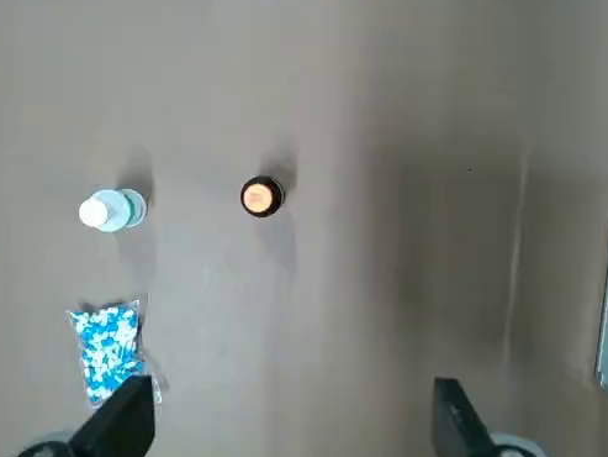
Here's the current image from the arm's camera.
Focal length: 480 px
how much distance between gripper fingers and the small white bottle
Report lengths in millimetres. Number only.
410
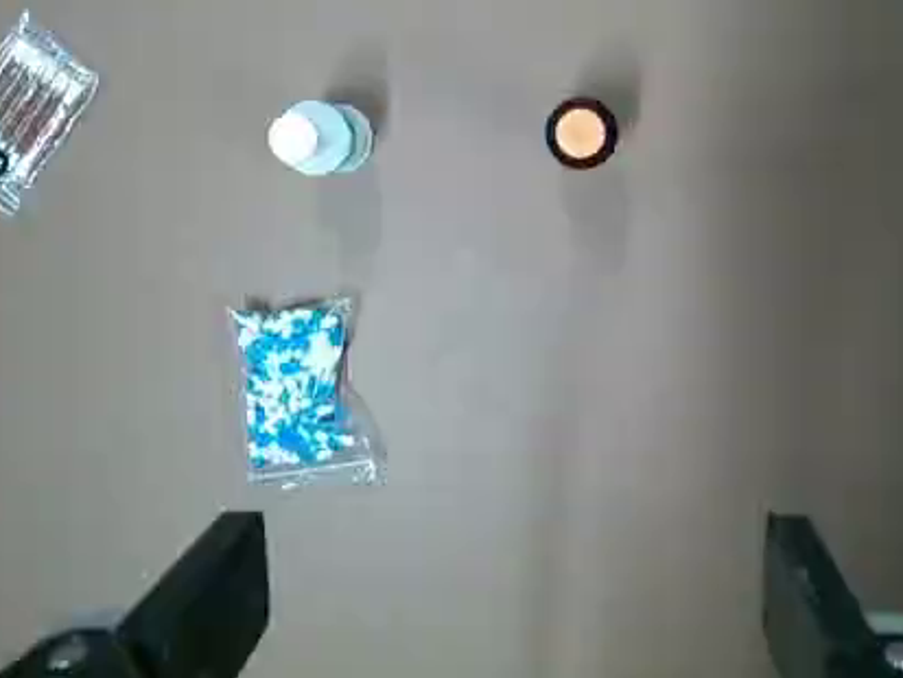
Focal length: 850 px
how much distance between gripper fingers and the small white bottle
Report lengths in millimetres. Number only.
393
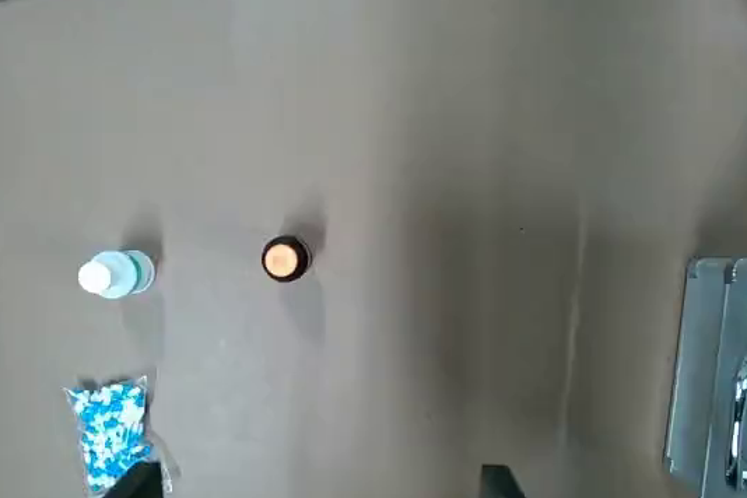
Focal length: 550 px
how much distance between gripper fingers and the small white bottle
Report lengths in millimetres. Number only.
414
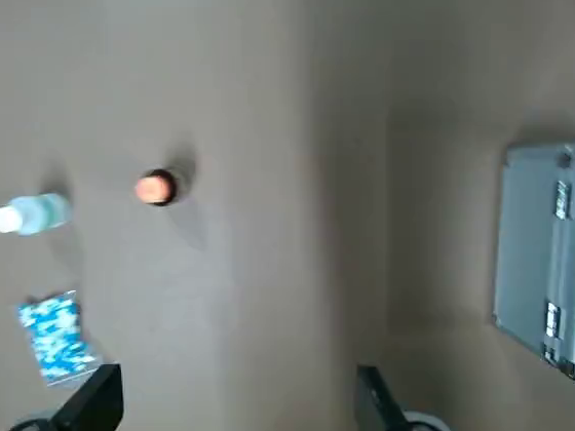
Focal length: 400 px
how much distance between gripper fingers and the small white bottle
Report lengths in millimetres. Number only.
415
